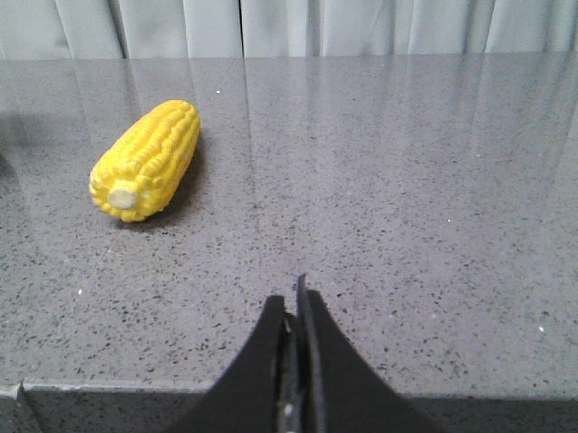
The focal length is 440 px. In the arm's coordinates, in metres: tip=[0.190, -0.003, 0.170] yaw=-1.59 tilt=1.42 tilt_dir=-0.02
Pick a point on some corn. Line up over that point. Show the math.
Corn: pixel (135, 178)
Where the gripper would land: below the picture
Gap right in the picture: about -0.095 m
Gap up in the picture: about 0.155 m
Picture right, in the arm's axes = (cos(yaw), sin(yaw)) = (cos(-1.59), sin(-1.59)) = (-0.019, -1.000)
Picture up, in the arm's axes = (-sin(yaw), cos(yaw)) = (1.000, -0.019)
Move = gap right * picture right + gap up * picture up = -0.095 * (-0.019, -1.000) + 0.155 * (1.000, -0.019) = (0.157, 0.092) m
Target = tip + move = (0.190, -0.003) + (0.157, 0.092) = (0.347, 0.089) m
Length of the move = sqrt(0.157^2 + 0.092^2) = 0.182 m
Lined up to begin with (within 0.02 m)? 0.182 >= 0.02, so no
